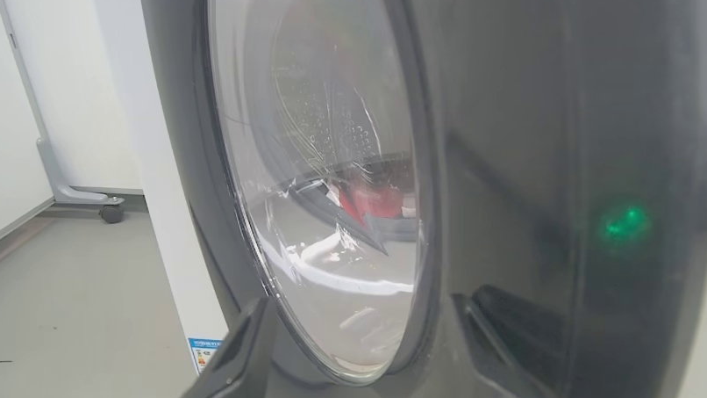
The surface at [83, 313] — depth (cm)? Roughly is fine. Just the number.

72

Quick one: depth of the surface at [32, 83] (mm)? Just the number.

965

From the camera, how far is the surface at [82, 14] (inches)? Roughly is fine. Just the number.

35

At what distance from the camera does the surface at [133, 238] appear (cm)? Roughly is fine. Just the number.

96

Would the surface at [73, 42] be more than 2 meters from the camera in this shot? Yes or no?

No.

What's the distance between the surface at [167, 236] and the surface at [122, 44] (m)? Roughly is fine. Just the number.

0.19

